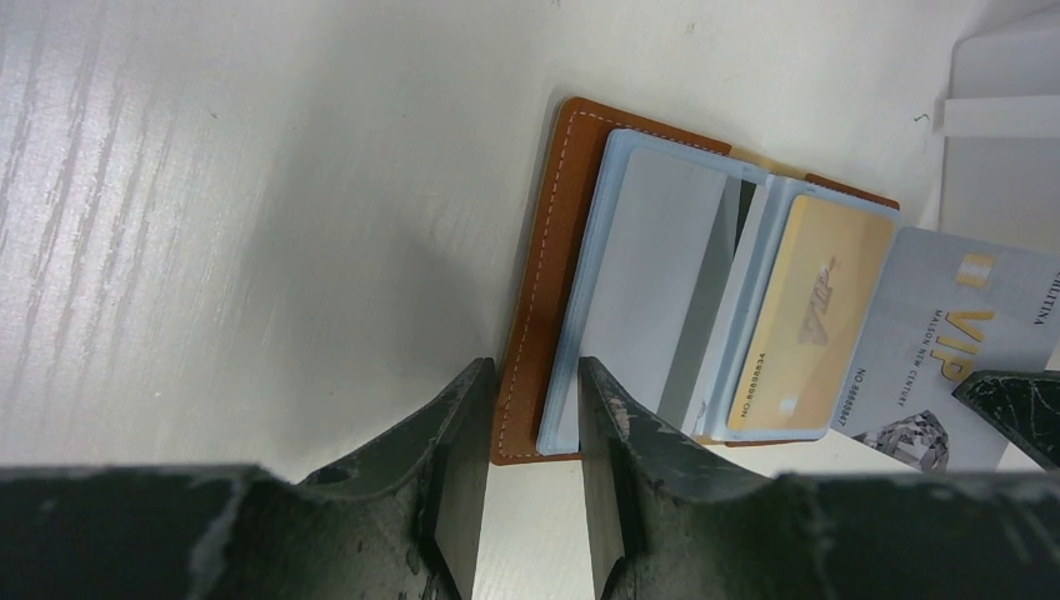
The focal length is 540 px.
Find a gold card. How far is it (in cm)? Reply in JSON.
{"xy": [836, 238], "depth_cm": 18.2}
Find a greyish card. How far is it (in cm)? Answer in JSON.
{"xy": [961, 315], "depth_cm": 18.3}
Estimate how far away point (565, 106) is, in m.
0.140
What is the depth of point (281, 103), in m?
0.107
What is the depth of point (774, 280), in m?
0.175
